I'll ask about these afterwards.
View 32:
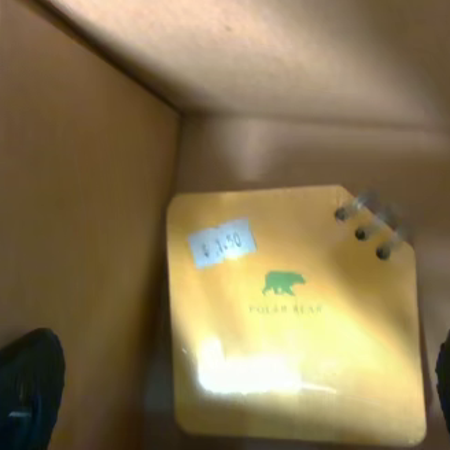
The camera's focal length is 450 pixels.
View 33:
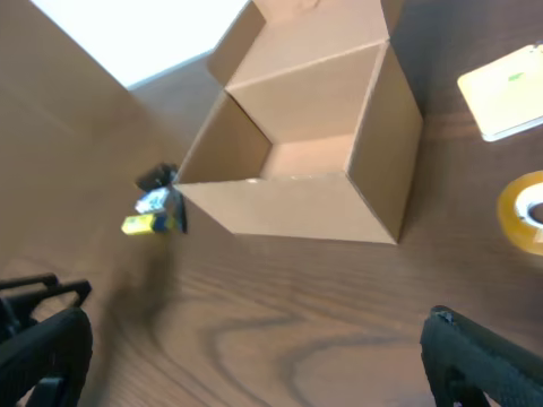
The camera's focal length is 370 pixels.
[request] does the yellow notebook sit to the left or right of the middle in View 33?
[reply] Right.
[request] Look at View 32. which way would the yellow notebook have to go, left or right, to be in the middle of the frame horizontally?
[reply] Left.
